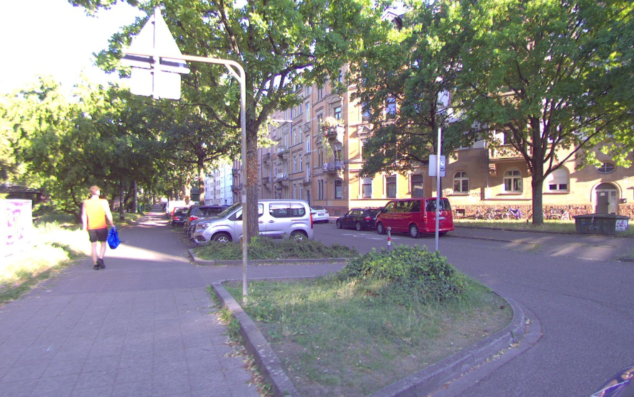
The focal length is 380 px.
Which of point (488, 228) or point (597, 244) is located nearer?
point (597, 244)

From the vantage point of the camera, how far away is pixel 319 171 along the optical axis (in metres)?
43.7

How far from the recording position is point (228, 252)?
975 centimetres

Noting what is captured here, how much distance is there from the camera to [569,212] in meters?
29.1

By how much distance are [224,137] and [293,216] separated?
9.71 metres

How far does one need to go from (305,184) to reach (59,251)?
127 ft

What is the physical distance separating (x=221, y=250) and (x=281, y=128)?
4955 cm

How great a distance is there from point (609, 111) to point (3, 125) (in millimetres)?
32093

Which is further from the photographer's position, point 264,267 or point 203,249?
point 203,249

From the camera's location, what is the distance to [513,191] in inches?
1221

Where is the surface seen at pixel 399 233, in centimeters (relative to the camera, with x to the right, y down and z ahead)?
(445, 180, 2089)

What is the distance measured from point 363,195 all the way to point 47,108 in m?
27.0

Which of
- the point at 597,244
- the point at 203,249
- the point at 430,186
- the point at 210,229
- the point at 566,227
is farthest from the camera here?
the point at 430,186

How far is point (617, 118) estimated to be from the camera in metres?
19.5

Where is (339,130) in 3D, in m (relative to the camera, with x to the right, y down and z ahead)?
(2.31, -6.60, 39.15)

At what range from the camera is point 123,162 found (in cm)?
2398

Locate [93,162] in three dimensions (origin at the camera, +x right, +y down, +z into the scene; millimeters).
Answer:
(-13923, -2178, 23155)

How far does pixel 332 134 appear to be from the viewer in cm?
3988

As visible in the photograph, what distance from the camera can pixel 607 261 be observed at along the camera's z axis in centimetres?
1051

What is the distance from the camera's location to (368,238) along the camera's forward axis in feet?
58.1

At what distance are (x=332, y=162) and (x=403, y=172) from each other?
9.43 metres

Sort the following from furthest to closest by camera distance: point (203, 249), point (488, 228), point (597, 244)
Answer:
point (488, 228) → point (597, 244) → point (203, 249)

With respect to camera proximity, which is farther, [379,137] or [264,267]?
[379,137]
